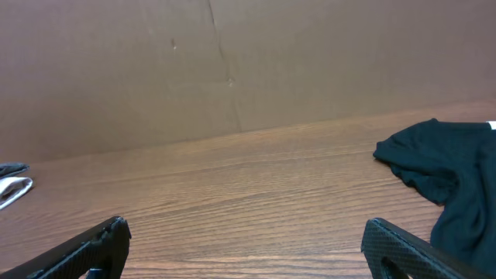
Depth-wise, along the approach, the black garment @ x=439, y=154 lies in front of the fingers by 26.0 centimeters.
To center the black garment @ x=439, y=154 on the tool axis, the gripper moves 29.0 centimeters right and 10.6 centimeters down.
